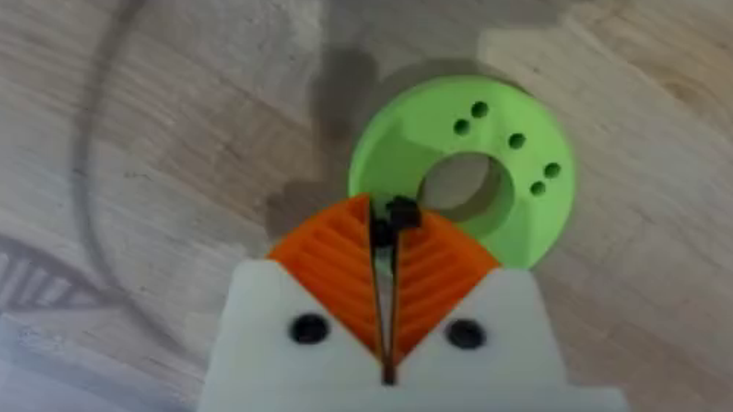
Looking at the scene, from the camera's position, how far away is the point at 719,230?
9.45 inches

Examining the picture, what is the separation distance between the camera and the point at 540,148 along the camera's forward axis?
8.08 inches

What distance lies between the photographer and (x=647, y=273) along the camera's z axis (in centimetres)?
24.6

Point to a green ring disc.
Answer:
[525,169]

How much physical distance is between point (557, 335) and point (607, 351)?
0.095ft

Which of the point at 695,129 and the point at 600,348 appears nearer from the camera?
the point at 695,129

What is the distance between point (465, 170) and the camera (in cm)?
21.7

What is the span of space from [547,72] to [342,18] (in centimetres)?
8.2

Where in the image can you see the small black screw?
(398, 210)

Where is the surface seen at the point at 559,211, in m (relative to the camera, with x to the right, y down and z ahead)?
(0.077, 0.002, 0.214)

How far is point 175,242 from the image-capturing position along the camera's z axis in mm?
223

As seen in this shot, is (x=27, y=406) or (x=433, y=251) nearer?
(x=433, y=251)

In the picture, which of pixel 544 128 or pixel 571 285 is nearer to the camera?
pixel 544 128

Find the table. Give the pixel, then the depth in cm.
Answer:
[76,66], 19.4 cm

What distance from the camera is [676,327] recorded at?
10.20 inches

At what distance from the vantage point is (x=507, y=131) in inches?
7.79

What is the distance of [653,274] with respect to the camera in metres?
0.25

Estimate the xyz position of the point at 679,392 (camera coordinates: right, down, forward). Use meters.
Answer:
(0.161, 0.096, 0.275)

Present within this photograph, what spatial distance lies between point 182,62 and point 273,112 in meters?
0.04

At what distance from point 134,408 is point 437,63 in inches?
8.15
